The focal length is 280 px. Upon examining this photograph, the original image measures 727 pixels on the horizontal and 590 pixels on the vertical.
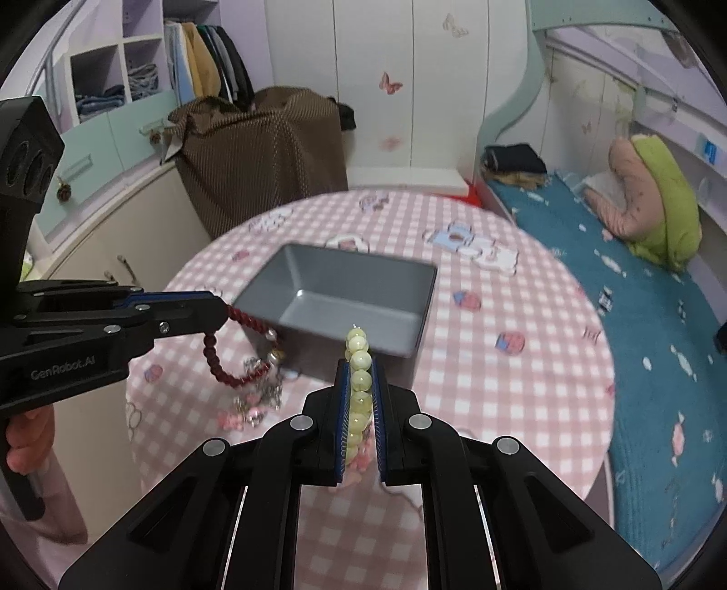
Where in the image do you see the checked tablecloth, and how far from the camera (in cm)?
(500,291), 29.1 cm

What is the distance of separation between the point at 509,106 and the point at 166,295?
1713 millimetres

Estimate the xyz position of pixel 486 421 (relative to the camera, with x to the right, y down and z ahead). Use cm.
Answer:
(10.1, 9.5, 19.1)

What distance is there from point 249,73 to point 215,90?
0.362 m

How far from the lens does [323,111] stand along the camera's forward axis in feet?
2.939

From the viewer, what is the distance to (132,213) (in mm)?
616

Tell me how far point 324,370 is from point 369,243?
0.207m

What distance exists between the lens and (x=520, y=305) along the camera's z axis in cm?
27.3

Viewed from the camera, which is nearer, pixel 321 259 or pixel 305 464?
pixel 305 464

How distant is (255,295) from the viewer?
23.2cm

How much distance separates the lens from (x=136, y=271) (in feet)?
2.178

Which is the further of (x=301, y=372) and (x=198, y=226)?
(x=198, y=226)

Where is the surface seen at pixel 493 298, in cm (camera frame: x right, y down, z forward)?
(14.9, -0.4, 28.5)

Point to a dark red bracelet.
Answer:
(215, 360)

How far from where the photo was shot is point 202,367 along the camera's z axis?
0.243m

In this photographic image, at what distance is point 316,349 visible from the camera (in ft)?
0.642

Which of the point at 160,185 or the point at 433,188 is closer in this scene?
the point at 160,185

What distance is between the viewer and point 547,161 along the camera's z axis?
1.273 meters

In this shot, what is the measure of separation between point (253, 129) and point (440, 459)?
0.932m

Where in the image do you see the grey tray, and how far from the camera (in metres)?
[346,291], 0.285 metres
